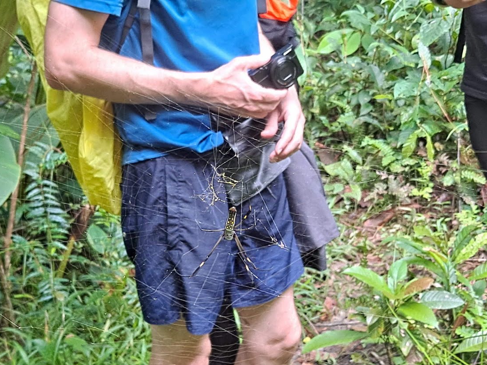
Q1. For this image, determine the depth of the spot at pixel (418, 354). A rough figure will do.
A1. ~1.95 metres

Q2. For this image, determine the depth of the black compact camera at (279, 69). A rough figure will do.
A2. ~1.47 metres

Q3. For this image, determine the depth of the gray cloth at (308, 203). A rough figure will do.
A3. ~1.73 metres

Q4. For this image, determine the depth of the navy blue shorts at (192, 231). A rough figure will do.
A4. ~1.62 metres

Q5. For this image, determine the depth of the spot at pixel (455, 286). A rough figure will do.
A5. ~1.96 metres

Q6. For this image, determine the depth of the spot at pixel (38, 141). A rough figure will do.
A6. ~1.65 metres

